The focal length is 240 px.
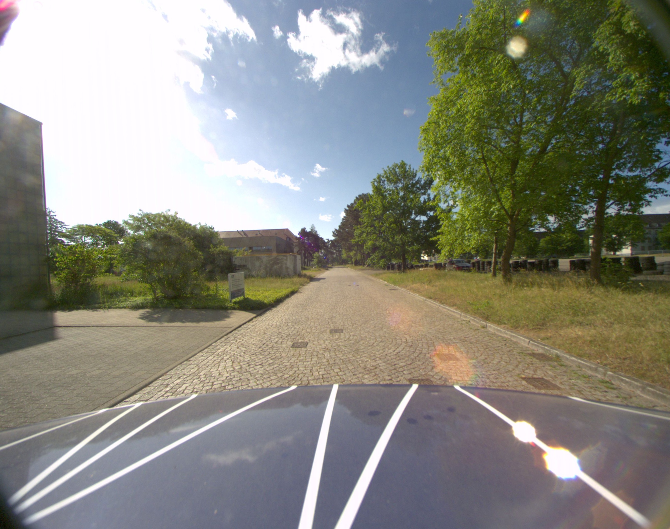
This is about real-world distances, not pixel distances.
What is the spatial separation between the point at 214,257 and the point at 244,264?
8.80 ft

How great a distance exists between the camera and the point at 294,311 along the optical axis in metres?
8.84

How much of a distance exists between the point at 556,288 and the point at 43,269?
25.5 m

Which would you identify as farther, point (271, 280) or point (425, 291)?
point (271, 280)

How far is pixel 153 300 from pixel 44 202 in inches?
465

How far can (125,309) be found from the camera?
8373 millimetres

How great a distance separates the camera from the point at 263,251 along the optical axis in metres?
67.8

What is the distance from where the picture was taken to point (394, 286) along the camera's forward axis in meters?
14.6

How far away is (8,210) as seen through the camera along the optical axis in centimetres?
1246

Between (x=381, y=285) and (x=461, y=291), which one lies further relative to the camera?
(x=381, y=285)

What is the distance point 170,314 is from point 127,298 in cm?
464

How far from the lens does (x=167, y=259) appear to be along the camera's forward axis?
8.88 meters

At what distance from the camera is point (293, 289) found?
14.4 meters

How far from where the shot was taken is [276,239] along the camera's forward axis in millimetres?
67626

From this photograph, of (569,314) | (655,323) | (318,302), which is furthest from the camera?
(318,302)

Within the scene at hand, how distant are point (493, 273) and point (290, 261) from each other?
652 inches

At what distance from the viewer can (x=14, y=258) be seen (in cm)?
1264

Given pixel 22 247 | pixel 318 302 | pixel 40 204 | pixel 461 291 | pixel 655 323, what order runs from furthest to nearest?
pixel 40 204 → pixel 22 247 → pixel 318 302 → pixel 461 291 → pixel 655 323

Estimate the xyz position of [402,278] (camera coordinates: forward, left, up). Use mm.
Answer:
(17584, -4958, -812)

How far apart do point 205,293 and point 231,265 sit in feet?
39.8

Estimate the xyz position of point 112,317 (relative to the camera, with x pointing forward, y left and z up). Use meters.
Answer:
(7.57, 7.21, -1.61)

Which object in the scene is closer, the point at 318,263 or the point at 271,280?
the point at 271,280

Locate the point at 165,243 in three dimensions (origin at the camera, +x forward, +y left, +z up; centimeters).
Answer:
(914, 663, 90)
